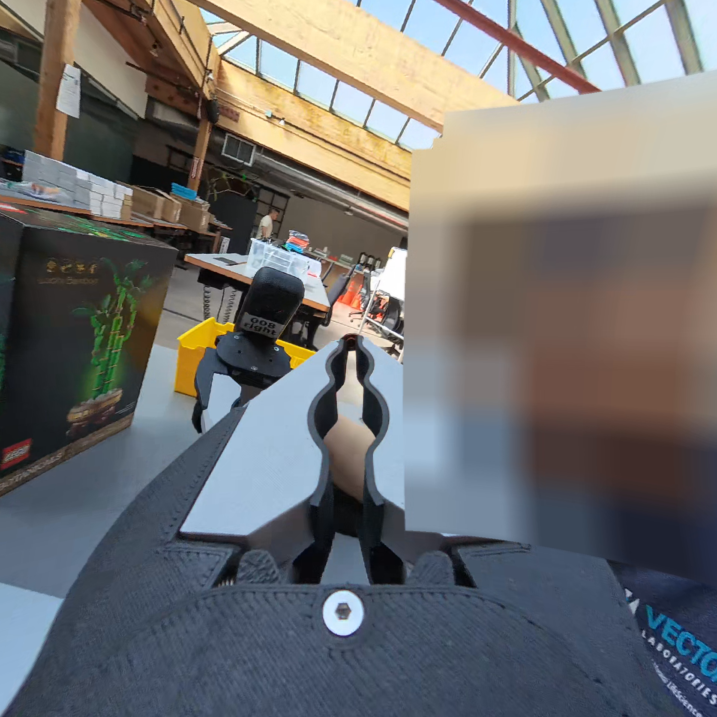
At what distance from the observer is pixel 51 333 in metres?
0.30

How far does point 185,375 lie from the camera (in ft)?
2.00

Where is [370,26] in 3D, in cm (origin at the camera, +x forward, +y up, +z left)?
(375.5, 342.7, -11.4)

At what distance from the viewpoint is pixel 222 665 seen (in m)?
0.04

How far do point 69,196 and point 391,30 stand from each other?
139.99 inches

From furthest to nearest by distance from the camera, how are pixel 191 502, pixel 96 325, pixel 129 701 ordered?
1. pixel 96 325
2. pixel 191 502
3. pixel 129 701

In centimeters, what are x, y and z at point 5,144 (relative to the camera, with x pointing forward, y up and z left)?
(469.2, 283.8, 473.6)

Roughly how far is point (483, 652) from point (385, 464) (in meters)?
0.04

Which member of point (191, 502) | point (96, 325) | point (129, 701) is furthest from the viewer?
point (96, 325)

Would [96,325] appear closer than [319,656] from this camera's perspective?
No

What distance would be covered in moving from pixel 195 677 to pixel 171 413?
58.9 cm

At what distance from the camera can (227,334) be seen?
34.1cm

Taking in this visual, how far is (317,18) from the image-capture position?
3.65 m

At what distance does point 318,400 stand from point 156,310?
0.42 meters

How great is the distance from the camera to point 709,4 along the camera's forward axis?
150.32 inches

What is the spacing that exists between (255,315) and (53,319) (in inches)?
6.75

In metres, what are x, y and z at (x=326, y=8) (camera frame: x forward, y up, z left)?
(3.649, 3.509, 0.327)

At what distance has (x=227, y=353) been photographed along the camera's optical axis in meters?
0.32

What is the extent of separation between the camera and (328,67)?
3826 millimetres

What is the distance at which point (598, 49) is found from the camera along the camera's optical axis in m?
5.12

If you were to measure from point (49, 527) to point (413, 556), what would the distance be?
40.3cm

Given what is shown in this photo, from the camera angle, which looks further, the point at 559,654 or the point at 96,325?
the point at 96,325
